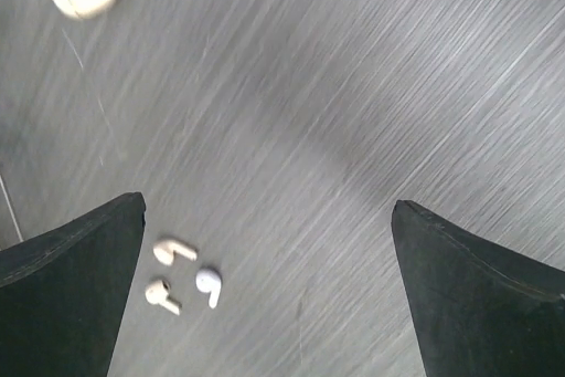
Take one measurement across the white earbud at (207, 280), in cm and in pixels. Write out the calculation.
Actual size ≈ 2.6 cm
Edge pixels: (200, 270), (219, 297)
Size in pixels = √((219 - 200)² + (297 - 270)²) = 33 px
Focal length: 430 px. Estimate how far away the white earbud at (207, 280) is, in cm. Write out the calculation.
Distance = focal length × actual size / size in pixels = 430 × 2.6 / 33 = 33.9 cm
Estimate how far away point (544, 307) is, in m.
0.066
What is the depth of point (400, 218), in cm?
14.2
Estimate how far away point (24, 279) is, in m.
0.080
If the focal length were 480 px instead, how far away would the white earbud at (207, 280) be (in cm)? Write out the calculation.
Distance = focal length × actual size / size in pixels = 480 × 2.6 / 33 = 37.8 cm
